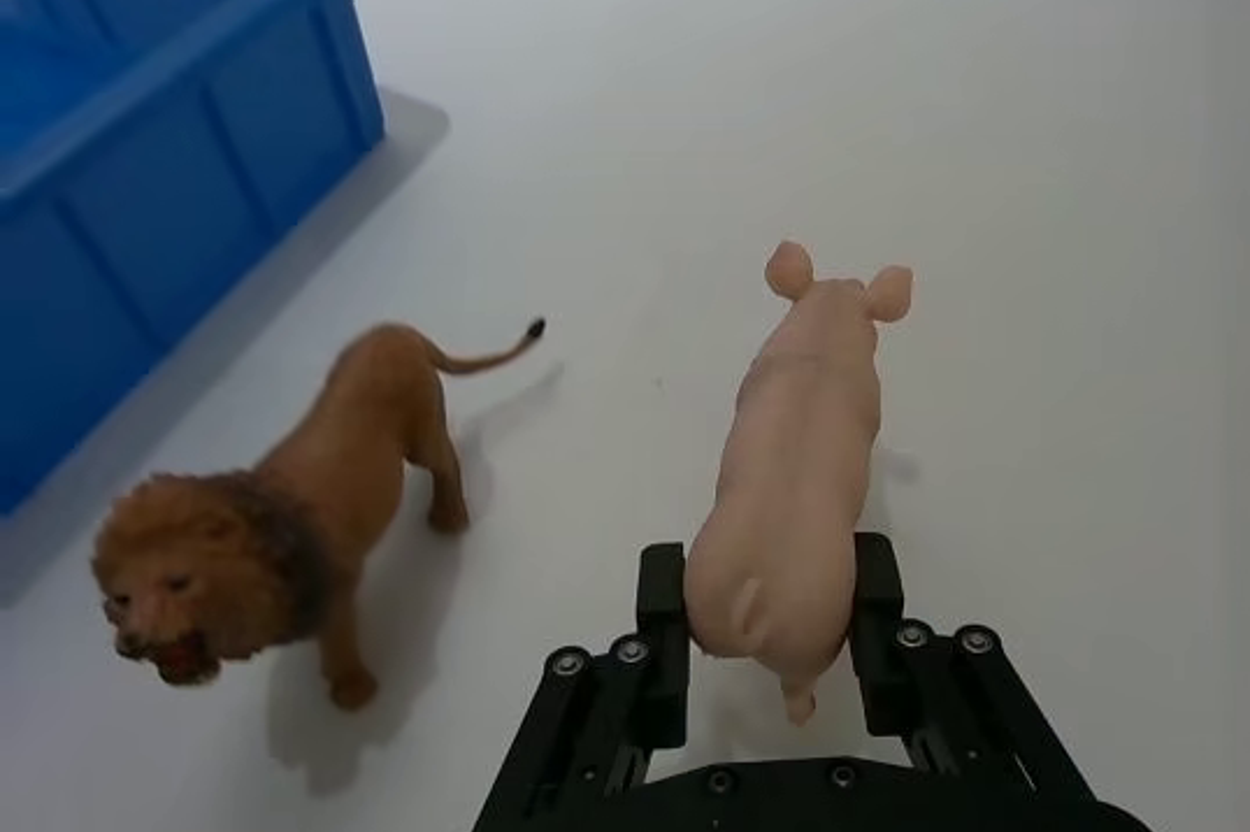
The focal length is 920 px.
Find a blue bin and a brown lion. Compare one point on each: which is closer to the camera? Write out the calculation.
Blue bin: at (217, 40), depth: about 22.7 cm
Brown lion: at (298, 507), depth: about 16.0 cm
Depths: 16.0 < 22.7
Answer: brown lion
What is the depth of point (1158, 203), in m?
0.32
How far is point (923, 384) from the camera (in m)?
0.26
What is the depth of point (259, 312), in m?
0.26
